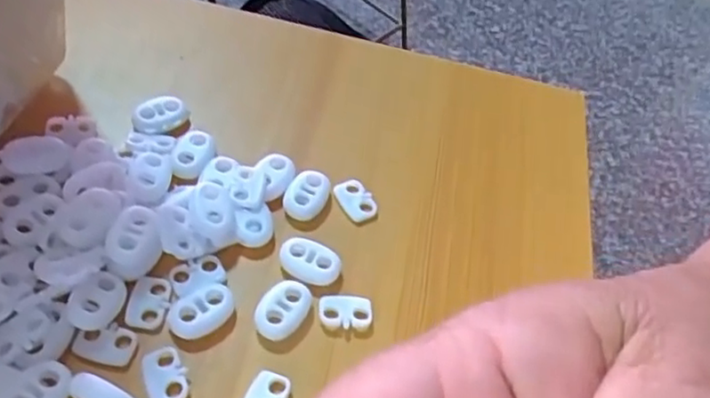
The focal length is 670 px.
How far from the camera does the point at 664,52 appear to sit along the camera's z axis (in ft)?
4.279

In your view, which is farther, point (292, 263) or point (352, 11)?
point (352, 11)

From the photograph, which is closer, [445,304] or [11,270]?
[11,270]

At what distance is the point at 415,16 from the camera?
1.272 meters

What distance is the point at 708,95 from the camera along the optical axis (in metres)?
1.259

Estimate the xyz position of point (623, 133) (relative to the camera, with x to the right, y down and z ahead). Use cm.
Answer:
(45.5, -11.1, 113.3)

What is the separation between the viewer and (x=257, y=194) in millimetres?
245

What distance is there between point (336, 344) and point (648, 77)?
1190 millimetres

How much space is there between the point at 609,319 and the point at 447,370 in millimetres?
32

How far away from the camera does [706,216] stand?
3.389 feet

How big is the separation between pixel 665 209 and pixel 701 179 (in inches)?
4.53

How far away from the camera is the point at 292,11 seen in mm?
693

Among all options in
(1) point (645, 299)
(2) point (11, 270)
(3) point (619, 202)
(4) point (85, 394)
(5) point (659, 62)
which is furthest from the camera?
(5) point (659, 62)

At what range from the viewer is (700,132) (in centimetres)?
116.5

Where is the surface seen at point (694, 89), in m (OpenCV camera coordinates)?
(0.640, -0.207, 1.260)

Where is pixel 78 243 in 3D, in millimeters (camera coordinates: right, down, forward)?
(-90, 15, 217)

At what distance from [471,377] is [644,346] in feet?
0.104

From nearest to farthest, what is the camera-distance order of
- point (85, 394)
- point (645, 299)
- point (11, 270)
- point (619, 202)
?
point (645, 299), point (85, 394), point (11, 270), point (619, 202)

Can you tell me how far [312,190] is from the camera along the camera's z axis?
253 millimetres

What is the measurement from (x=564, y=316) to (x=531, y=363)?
0.038 ft

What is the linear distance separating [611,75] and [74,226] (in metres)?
1.186

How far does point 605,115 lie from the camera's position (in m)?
1.157

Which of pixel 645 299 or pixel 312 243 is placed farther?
pixel 312 243
